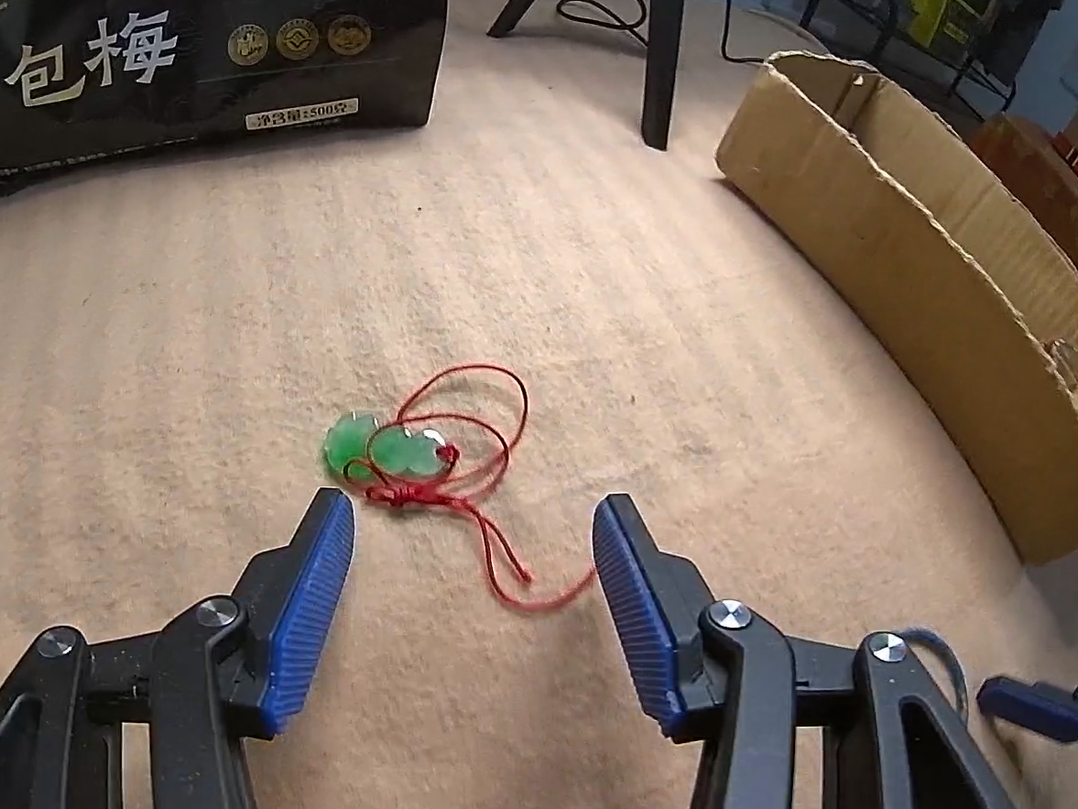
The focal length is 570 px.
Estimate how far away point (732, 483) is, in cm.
15.0
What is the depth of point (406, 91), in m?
0.213
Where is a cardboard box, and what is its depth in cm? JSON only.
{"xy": [912, 256], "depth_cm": 16.1}
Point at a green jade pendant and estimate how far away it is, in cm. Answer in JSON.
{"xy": [408, 454], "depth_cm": 14.2}
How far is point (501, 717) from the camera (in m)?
0.109
